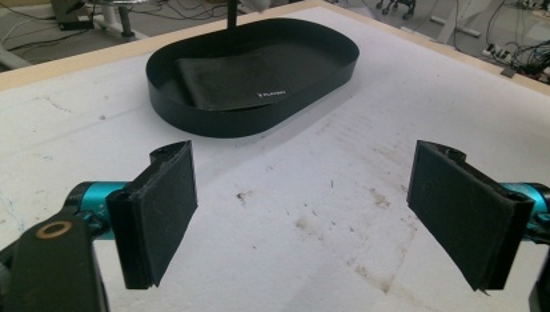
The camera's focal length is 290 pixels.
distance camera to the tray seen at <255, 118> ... 27 cm.
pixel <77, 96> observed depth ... 28 cm.
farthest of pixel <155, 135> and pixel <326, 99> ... Pixel <326, 99>.
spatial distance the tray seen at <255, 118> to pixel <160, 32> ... 198 cm.
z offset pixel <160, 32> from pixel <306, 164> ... 166 cm.
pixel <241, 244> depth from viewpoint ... 19 cm.
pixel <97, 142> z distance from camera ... 24 cm.
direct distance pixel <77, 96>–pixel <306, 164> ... 23 cm.
